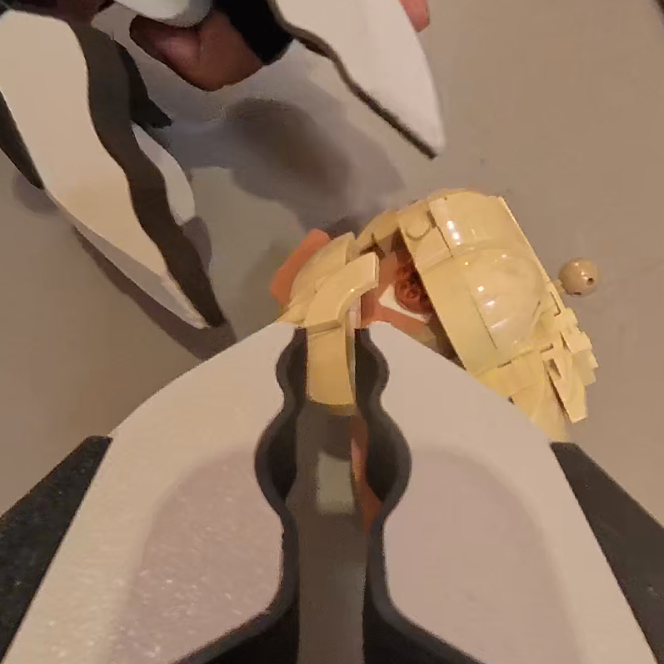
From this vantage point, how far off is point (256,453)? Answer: I'd say 91 mm.
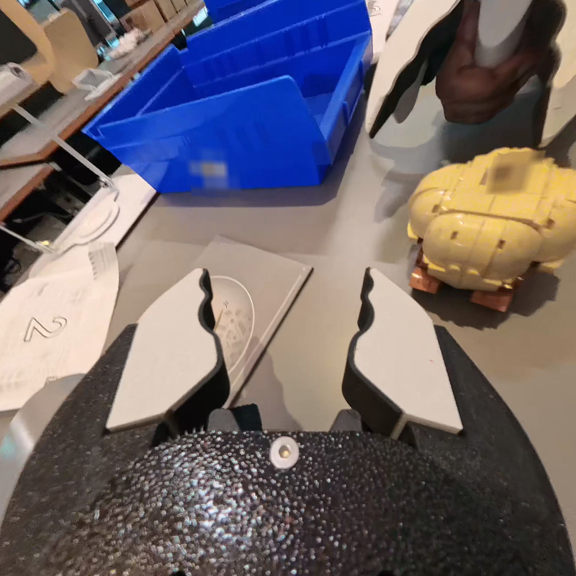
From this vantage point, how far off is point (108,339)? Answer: I'd say 248 mm.
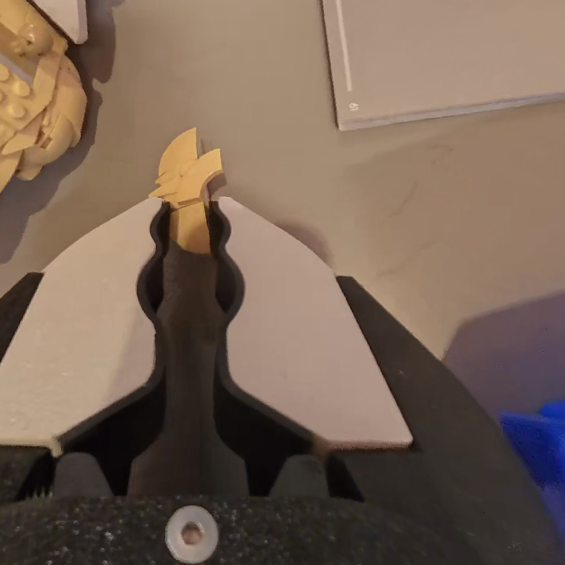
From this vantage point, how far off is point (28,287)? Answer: I'd say 82 mm.
